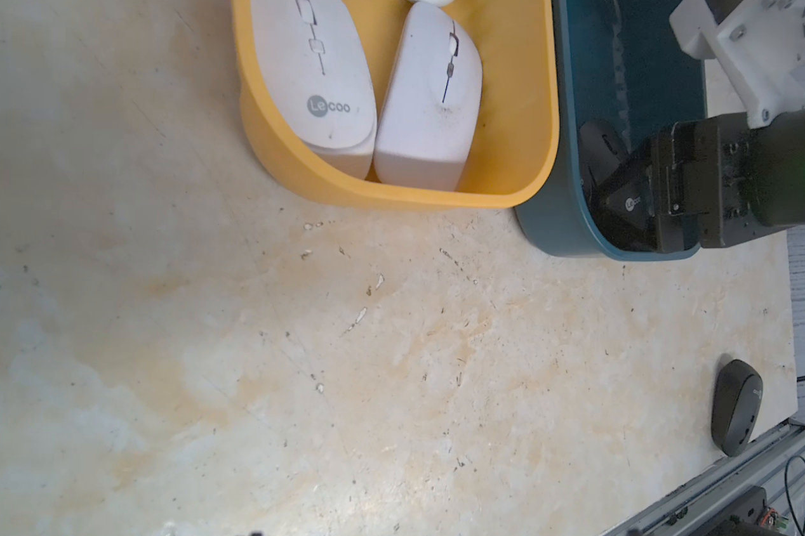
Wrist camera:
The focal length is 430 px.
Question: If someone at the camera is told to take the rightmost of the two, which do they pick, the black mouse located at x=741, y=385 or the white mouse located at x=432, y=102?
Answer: the black mouse

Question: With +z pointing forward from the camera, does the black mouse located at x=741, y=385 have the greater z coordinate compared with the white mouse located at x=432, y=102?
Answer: yes

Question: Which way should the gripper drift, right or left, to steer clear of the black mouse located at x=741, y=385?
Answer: left

